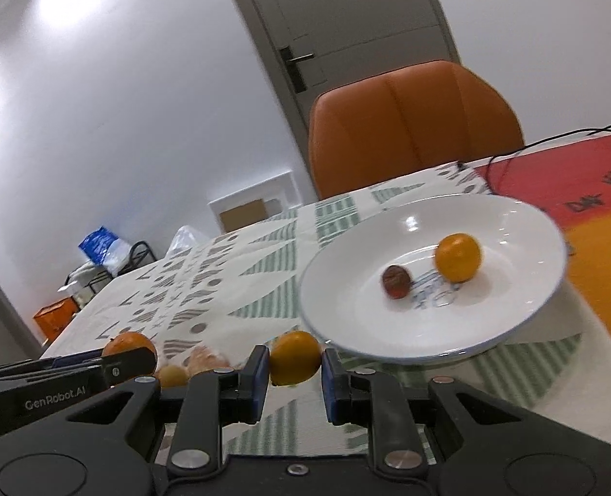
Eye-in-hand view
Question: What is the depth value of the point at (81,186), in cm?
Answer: about 181.0 cm

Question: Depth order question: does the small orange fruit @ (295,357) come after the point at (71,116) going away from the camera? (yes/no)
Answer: no

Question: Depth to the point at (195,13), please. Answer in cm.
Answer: about 140.7 cm

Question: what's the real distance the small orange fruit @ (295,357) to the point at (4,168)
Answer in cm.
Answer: about 264.2 cm

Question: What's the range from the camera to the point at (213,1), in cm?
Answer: about 138.1 cm

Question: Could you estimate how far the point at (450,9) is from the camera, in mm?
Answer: about 1249 mm

